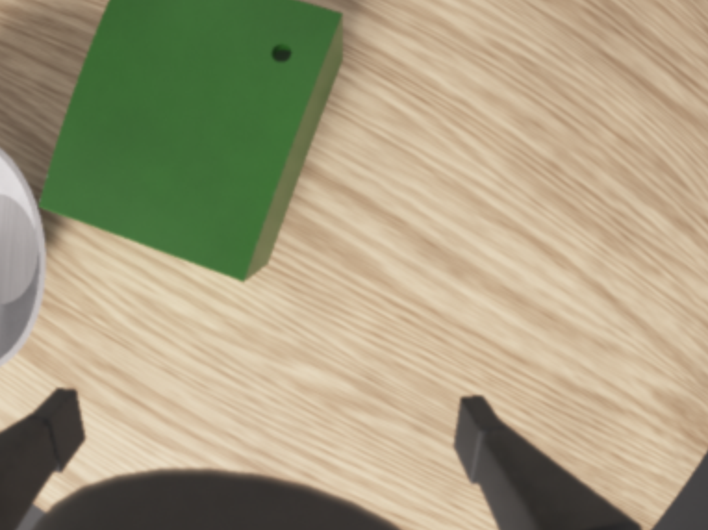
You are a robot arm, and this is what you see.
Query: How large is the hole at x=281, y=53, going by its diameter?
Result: 0.3 inches.
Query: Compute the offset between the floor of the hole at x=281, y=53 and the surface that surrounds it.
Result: 0.3 inches.
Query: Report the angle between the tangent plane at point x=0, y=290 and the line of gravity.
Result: 90 deg.
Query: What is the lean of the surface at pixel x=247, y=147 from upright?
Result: 90 deg.
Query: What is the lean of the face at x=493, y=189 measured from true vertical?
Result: 90 deg.
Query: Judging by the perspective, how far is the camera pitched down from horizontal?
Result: 83 deg.
